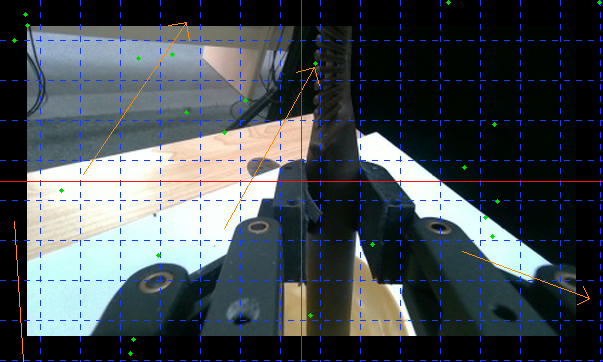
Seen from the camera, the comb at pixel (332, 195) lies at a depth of 9 cm.
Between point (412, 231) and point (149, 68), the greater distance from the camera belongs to point (149, 68).
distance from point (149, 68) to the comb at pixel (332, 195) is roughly 204 cm
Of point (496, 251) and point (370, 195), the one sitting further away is point (496, 251).
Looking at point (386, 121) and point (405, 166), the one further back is point (386, 121).
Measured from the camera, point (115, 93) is 146 cm away.
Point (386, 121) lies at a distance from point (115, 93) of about 138 cm.
